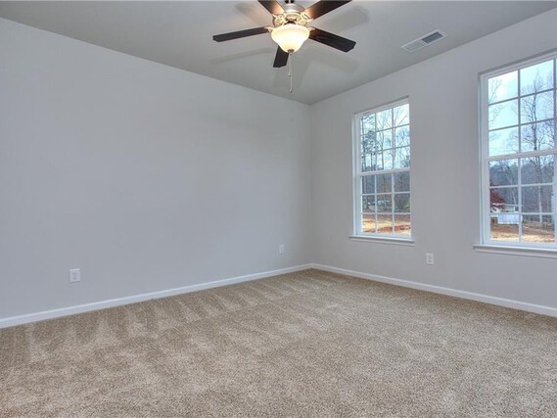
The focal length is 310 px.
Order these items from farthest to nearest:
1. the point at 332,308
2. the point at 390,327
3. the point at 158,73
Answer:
the point at 158,73, the point at 332,308, the point at 390,327

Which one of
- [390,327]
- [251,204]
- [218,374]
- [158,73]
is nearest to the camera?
[218,374]

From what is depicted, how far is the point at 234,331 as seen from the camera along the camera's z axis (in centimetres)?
256

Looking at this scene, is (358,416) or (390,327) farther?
(390,327)

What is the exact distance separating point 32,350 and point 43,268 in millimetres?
874

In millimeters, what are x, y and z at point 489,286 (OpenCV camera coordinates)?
(2131, 778, 3035)

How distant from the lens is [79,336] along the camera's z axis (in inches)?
100

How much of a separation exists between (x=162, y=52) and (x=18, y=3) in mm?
1146

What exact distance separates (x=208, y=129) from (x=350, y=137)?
1999mm

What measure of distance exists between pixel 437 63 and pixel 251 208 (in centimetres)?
287

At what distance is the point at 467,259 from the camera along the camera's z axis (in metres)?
3.21

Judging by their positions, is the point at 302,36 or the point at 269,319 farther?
the point at 269,319

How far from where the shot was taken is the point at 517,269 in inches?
112

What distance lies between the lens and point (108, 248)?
128 inches

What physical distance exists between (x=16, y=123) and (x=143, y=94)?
1169 millimetres

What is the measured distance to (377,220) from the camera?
4213 millimetres

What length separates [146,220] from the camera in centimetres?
349

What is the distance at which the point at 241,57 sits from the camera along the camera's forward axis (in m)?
3.43

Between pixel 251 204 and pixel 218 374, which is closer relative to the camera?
pixel 218 374

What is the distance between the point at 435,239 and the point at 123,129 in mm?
3646

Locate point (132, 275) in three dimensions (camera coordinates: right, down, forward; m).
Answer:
(-1.57, 0.72, 3.40)

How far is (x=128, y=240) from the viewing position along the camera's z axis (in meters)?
3.37

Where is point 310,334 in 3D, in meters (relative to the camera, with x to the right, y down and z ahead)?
(0.26, 0.99, 2.45)
